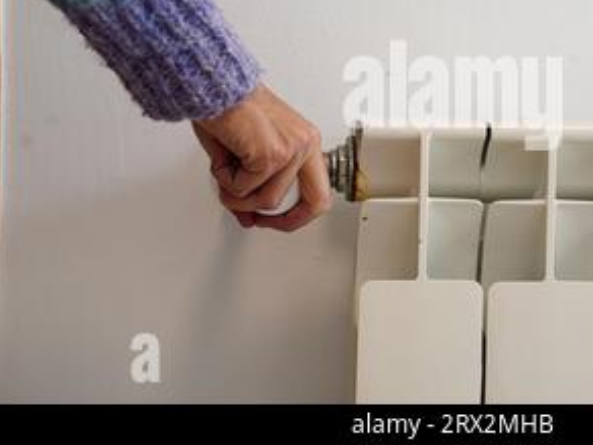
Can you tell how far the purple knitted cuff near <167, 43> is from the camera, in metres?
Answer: Roughly 0.828 m.
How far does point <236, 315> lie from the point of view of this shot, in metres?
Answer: Roughly 1.220 m.
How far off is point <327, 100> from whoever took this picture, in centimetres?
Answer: Roughly 122.2 cm.
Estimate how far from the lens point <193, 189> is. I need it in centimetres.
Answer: Roughly 122.3 cm.
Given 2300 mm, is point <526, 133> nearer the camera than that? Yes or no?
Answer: Yes.
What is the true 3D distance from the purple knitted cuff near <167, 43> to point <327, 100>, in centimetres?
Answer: Roughly 40.0 cm.
